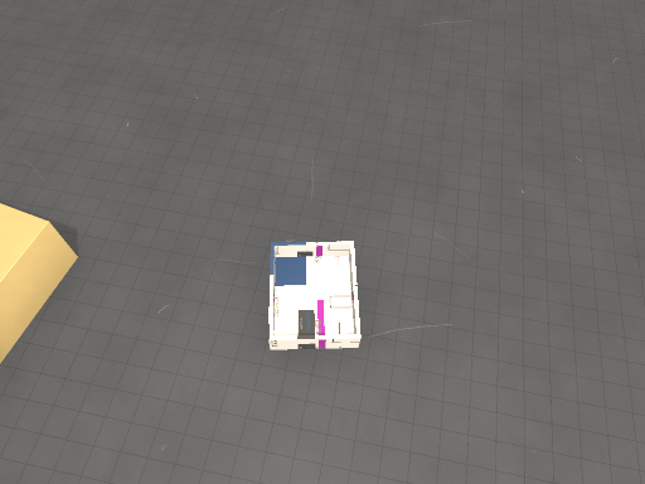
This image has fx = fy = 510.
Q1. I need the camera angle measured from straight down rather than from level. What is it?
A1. 31 degrees

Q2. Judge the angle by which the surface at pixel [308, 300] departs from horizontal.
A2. 0 degrees

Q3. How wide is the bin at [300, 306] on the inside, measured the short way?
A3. 56 mm

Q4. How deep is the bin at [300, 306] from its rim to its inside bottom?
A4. 18 mm

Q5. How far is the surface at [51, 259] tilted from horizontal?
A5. 90 degrees

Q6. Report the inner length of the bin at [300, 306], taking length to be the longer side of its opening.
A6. 70 mm

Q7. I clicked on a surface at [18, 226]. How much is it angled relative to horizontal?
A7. 0 degrees

